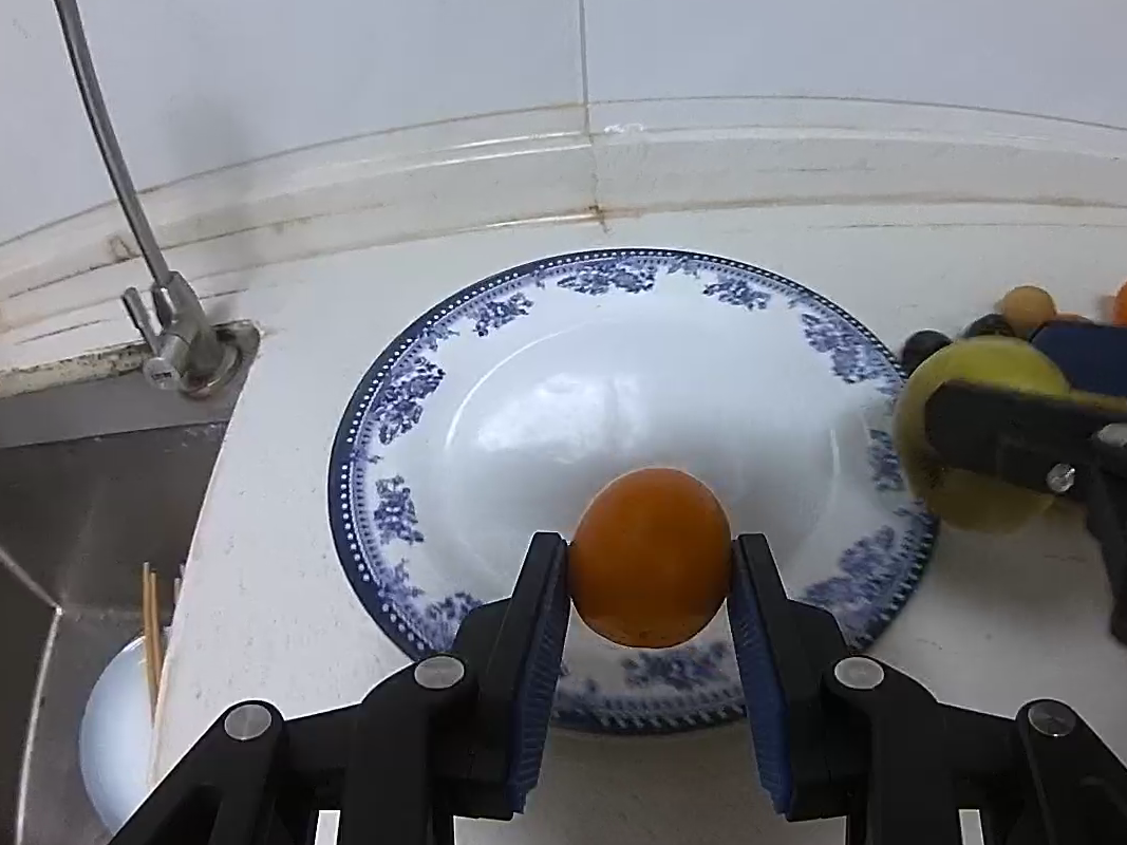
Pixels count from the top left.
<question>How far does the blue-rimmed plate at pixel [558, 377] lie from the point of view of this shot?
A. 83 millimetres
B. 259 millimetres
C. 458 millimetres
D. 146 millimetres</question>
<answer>B</answer>
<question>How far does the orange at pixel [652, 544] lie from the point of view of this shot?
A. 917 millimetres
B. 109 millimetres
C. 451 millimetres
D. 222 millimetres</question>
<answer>B</answer>
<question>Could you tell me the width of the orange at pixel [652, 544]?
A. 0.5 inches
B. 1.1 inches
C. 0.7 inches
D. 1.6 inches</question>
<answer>B</answer>
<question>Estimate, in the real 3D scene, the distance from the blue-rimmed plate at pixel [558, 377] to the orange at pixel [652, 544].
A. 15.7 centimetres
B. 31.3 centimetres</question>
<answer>A</answer>
